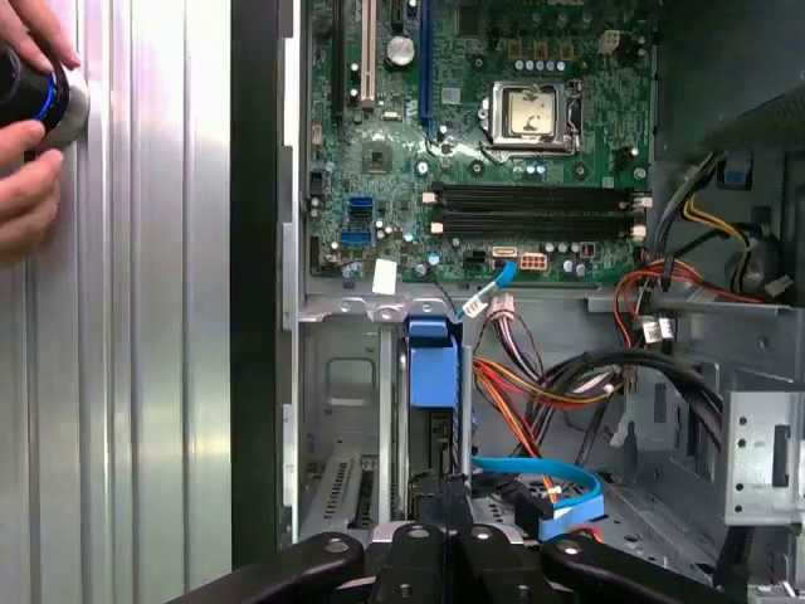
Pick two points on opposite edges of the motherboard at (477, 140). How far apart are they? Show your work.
Physical size ≈ 24.5 cm
Opposite edges: (309, 138), (651, 143)
Size in the image = √((651 − 309)² + (143 − 138)²) = 342 px
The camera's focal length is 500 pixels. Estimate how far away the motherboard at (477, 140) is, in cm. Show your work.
Depth = focal length × physical size ÷ size in the image = 500 × 24.5 ÷ 342 = 35.8 cm
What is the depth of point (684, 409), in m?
0.316
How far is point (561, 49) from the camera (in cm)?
34.7
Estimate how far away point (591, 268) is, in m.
0.359
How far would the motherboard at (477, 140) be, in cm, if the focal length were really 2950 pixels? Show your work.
Depth = focal length × physical size ÷ size in the image = 2950 × 24.5 ÷ 342 = 211.3 cm
